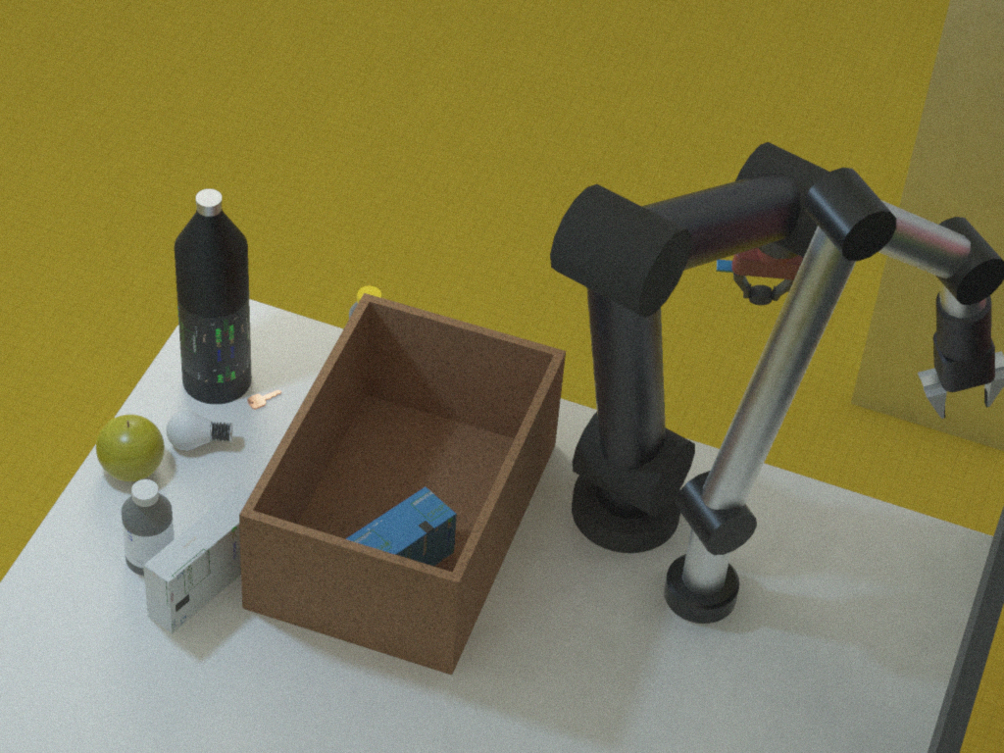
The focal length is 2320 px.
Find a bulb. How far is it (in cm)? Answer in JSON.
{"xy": [195, 430], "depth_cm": 283.4}
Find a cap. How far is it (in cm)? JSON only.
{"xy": [761, 295], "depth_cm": 287.6}
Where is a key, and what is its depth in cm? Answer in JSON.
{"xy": [261, 400], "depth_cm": 292.4}
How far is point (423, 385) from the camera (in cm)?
289.5
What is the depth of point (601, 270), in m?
2.362
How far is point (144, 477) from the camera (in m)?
2.808
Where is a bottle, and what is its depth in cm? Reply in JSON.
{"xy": [145, 525], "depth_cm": 266.3}
